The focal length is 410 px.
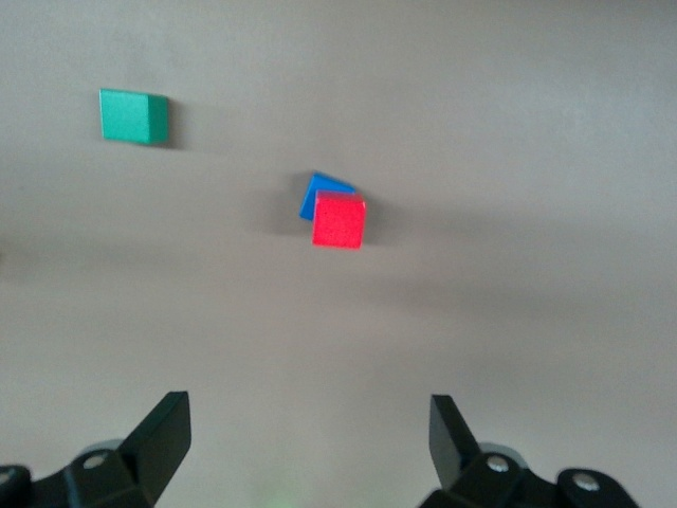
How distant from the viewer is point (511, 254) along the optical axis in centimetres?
53.1

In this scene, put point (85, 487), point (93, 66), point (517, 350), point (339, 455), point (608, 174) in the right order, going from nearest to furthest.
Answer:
point (85, 487) < point (93, 66) < point (608, 174) < point (517, 350) < point (339, 455)

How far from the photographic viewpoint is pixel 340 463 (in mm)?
631

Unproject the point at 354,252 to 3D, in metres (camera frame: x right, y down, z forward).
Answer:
(0.017, -0.004, 0.521)

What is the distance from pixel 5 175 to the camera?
0.475 m

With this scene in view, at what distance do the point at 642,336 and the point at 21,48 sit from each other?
33.58 inches

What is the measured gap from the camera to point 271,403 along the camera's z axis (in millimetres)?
590

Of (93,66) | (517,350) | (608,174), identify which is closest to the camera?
(93,66)

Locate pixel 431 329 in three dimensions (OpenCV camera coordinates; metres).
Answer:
(0.123, 0.101, 0.561)

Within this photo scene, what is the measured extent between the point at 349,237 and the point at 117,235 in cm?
30.1

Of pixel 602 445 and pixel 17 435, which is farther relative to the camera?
pixel 602 445

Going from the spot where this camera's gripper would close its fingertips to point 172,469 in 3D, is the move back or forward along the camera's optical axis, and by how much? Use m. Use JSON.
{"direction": "back", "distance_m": 0.031}

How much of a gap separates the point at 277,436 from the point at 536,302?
1.378 ft

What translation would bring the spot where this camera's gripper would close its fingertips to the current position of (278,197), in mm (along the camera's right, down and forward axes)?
(-65, -130, 332)

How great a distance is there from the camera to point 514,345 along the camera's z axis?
574 mm

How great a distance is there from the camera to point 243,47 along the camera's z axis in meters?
0.442

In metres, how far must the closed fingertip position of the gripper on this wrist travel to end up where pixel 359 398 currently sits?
0.456

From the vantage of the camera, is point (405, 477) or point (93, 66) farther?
point (405, 477)

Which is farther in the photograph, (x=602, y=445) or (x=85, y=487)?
(x=602, y=445)

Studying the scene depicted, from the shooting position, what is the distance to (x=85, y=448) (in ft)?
1.983

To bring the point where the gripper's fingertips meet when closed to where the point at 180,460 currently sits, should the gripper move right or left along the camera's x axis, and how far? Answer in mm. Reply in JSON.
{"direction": "left", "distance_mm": 45}

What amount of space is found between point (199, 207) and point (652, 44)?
21.76 inches

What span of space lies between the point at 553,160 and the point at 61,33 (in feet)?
1.872

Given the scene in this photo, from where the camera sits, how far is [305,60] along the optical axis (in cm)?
44.8

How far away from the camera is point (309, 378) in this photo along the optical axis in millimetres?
579

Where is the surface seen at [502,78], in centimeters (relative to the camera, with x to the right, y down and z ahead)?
(18.4, -20.1, 46.2)

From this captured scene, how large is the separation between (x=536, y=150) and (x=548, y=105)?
0.052m
